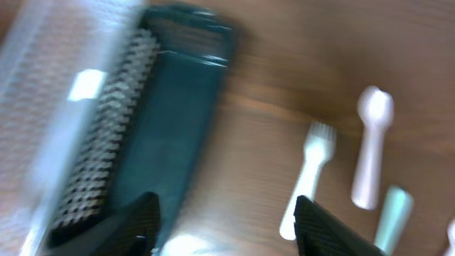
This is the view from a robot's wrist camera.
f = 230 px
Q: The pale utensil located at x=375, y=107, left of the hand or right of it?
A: right
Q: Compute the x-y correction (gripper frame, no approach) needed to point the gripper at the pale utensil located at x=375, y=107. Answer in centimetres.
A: right: 20.4 and down: 3.5
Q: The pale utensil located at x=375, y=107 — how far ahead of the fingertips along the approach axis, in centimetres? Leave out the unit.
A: 22.8
